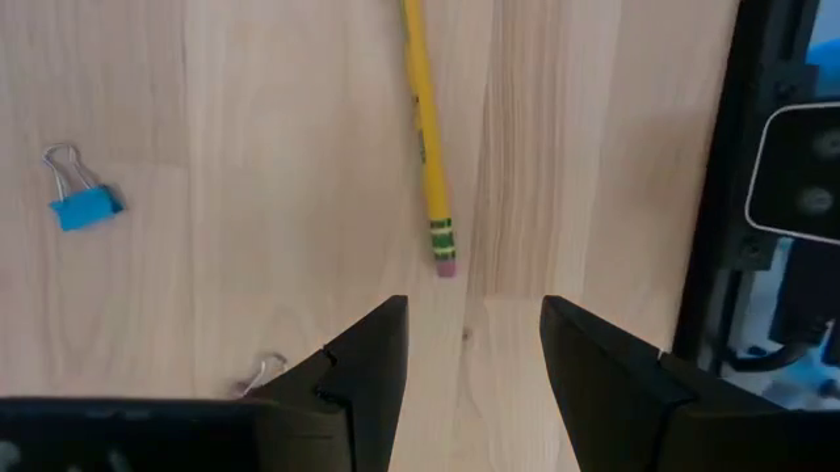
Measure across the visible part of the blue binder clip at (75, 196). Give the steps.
Real size ~ 2.4 cm
Endpoints: (43, 157), (96, 222)
Size in pixels = sqrt((96 - 43)**2 + (222 - 157)**2) = 84 px
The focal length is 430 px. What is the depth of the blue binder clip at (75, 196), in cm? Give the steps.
Distance = focal length * real size / size in pixels = 430 * 2.4 / 84 = 12.3 cm
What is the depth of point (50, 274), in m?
0.129
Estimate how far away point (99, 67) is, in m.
0.122
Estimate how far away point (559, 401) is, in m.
0.082
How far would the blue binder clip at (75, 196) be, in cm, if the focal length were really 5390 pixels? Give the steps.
Distance = focal length * real size / size in pixels = 5390 * 2.4 / 84 = 154.0 cm
